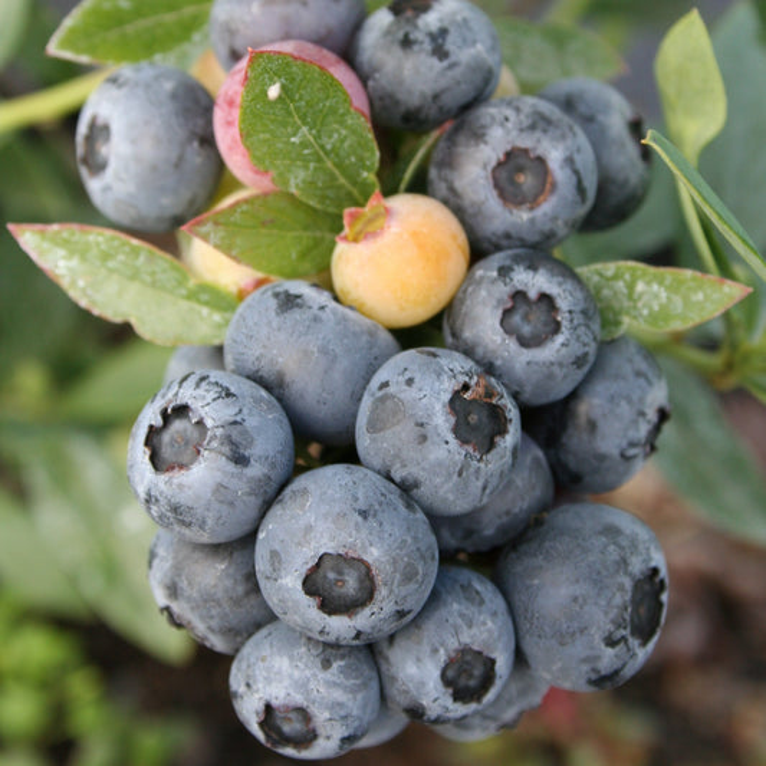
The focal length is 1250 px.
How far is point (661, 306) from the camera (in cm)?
10.8
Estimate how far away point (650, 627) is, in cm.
10.8
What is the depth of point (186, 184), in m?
0.115
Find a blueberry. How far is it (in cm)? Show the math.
Position in the image: (585, 595)
Edge pixels: (584, 503), (588, 690)
Span in the image = √((588 − 584)² + (690 − 503)²) = 187 px
Real span ≈ 1.6 cm
Distance from the camera = focal length × real span ÷ span in the image = 1250 × 1.6 ÷ 187 = 10.7 cm
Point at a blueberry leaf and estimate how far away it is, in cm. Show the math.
Position in the image: (130, 282)
Edge pixels: (9, 224), (224, 328)
Span in the image = √((224 − 9)² + (328 − 224)²) = 239 px
Real span ≈ 2.2 cm
Distance from the camera = focal length × real span ÷ span in the image = 1250 × 2.2 ÷ 239 = 11.5 cm
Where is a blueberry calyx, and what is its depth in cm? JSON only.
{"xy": [477, 416], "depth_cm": 10.0}
